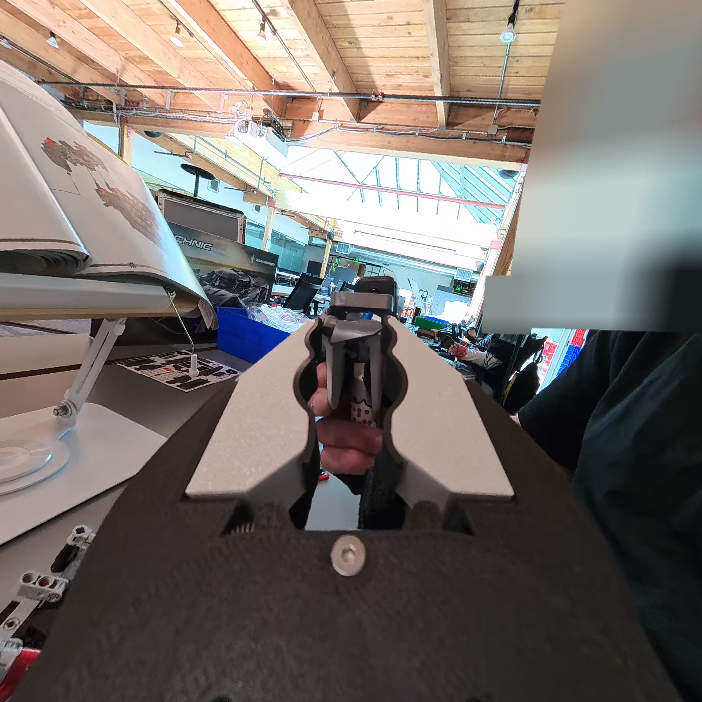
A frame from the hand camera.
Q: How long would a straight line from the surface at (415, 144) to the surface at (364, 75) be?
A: 0.99 metres
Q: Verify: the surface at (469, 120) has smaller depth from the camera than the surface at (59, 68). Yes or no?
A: yes
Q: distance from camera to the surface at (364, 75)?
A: 3.64 metres
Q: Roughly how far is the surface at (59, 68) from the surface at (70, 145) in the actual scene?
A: 7.37 metres
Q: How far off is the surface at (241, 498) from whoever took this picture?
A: 0.06 metres
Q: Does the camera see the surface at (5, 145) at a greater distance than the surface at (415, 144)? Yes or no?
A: no
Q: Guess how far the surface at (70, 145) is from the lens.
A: 0.28 metres
